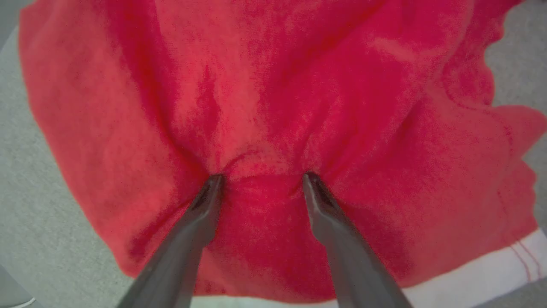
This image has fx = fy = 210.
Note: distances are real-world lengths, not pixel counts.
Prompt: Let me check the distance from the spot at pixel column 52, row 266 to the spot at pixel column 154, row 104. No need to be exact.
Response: 11 centimeters.

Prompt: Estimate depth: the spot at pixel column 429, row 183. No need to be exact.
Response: 9 centimeters.

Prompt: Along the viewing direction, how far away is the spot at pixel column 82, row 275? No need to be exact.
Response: 10 centimeters.

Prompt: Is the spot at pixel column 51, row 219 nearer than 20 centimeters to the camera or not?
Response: Yes.

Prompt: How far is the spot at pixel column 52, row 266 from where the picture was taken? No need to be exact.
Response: 10 centimeters.

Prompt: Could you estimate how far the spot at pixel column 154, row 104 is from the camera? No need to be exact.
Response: 9 centimeters.

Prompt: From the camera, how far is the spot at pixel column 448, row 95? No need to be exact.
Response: 9 centimeters.

